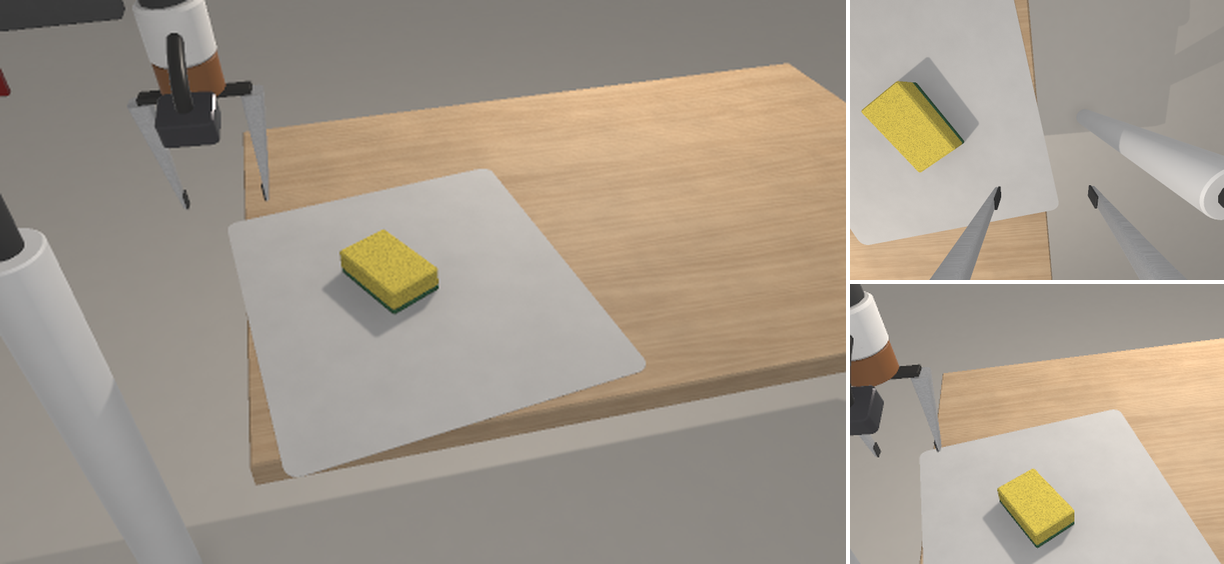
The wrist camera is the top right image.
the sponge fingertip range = 168 mm
